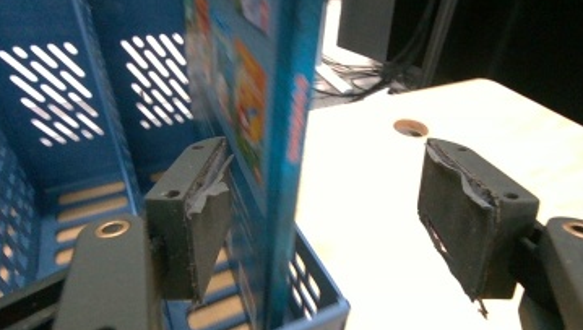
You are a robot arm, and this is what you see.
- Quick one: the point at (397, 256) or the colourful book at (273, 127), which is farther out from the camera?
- the point at (397, 256)
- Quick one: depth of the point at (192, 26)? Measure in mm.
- 263 mm
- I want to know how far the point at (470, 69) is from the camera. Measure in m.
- 1.516 m
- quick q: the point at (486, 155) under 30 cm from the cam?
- no
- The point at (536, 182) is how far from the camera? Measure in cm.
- 39.1 cm
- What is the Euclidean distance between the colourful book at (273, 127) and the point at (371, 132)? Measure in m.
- 0.356 m
